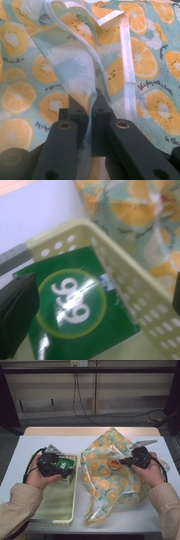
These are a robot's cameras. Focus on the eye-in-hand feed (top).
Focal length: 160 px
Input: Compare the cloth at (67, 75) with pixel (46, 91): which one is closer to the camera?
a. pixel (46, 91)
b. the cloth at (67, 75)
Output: b
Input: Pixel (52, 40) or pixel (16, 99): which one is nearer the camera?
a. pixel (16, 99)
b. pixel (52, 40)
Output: b
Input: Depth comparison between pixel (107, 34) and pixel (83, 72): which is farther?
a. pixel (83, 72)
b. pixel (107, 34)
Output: b
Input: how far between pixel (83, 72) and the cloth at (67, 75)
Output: 10 millimetres.
